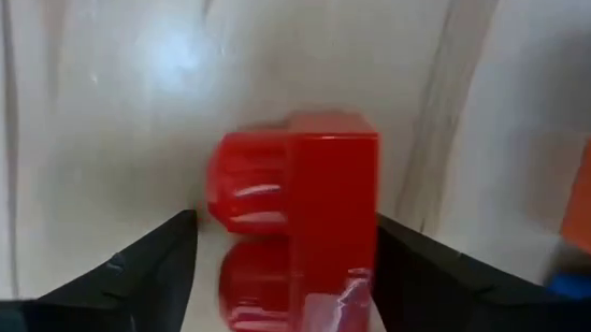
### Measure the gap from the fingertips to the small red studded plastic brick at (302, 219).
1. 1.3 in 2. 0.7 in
1

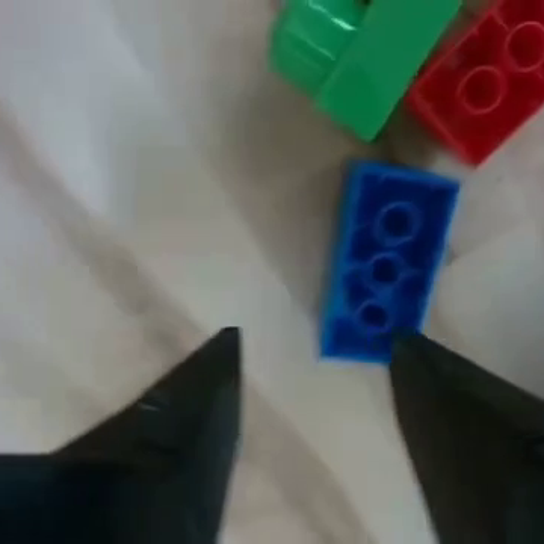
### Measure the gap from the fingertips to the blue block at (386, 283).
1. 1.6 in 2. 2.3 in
2

